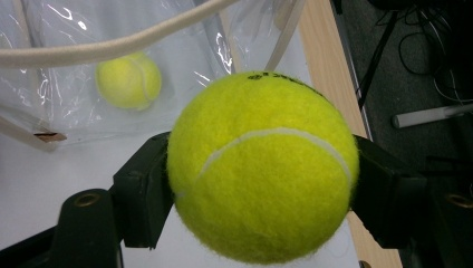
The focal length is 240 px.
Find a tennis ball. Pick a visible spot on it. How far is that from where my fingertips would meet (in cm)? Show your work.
Where the fingertips would meet: at (255, 147), depth ≈ 11.2 cm
Tennis ball: at (263, 152), depth ≈ 6.3 cm
Forward = object depth − fingertip depth = 6.3 − 11.2 = -4.9 cm
Right of the fingertips ≈ -0.2 cm
Down from the fingertips ≈ -0.2 cm
Total distance = √(forward² + right² + down²) = √((-4.9)² + (-0.2)² + (-0.2)²) = 4.9 cm
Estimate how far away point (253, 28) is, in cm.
35.9
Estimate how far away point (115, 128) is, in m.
0.291
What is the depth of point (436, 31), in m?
1.461
